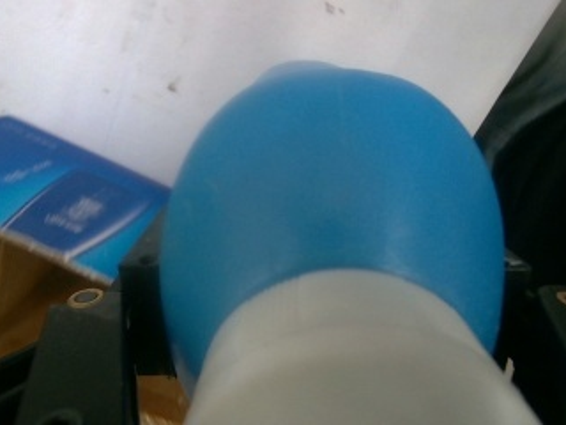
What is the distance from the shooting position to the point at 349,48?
310mm

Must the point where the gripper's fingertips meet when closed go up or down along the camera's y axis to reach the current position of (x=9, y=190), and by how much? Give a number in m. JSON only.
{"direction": "up", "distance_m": 0.020}

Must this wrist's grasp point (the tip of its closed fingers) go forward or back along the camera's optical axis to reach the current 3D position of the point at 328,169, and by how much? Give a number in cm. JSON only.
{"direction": "back", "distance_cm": 3.6}

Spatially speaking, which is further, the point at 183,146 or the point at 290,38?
the point at 183,146

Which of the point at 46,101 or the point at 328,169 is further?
the point at 46,101

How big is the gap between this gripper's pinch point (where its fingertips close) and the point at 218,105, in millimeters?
241

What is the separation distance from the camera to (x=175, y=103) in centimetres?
32.3

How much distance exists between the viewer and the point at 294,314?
0.062 m

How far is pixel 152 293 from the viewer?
9.1cm

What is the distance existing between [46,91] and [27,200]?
13.9cm

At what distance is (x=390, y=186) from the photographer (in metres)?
0.076

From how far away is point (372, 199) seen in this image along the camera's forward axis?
7.5cm

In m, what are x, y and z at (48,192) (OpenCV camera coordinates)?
(-0.157, -0.014, 0.248)

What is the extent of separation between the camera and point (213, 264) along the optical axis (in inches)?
3.09

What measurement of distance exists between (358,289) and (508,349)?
5.2 centimetres

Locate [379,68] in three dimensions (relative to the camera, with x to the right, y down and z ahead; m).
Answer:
(0.079, -0.118, 0.316)

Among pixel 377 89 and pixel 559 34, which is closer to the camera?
pixel 377 89

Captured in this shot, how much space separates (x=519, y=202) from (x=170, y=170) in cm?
35.9

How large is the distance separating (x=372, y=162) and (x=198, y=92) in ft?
0.901

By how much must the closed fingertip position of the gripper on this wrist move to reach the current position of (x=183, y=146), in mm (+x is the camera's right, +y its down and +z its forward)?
(-94, -66, 224)

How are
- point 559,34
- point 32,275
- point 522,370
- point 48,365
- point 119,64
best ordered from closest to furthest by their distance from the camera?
point 48,365 < point 522,370 < point 32,275 < point 119,64 < point 559,34

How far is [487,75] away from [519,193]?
15.7 centimetres

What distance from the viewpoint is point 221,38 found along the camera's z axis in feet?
1.003

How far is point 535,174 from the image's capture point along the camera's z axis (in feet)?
1.330

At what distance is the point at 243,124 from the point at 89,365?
55mm

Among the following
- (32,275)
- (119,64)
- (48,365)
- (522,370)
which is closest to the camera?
(48,365)

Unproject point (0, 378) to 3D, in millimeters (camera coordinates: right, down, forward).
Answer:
(-55, 33, 72)
